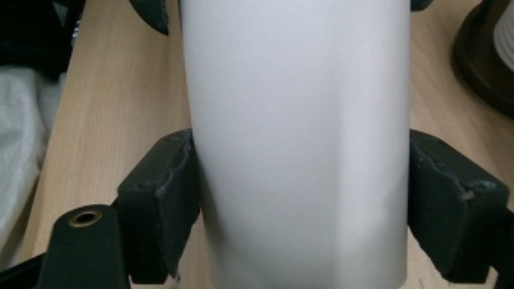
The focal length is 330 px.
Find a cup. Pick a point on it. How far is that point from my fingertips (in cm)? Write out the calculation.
Where the fingertips would meet: pixel (295, 153), depth ≈ 11.2 cm
Cup: pixel (296, 118), depth ≈ 7.0 cm
Ahead = object depth − fingertip depth = 7.0 − 11.2 = -4.2 cm
Right of the fingertips ≈ -0.3 cm
Down from the fingertips ≈ -1.0 cm
Total distance = √(ahead² + right² + down²) = √((-4.2)² + (-0.3)² + (-1.0)²) = 4.3 cm
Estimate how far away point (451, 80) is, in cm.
20.7
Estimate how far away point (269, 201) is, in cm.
7.4
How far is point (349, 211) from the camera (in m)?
0.07
